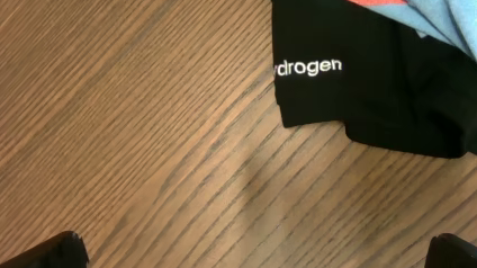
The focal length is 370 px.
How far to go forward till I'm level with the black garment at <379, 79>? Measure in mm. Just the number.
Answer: 133
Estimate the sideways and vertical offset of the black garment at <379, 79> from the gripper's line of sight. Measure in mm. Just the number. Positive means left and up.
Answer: [-72, 3]
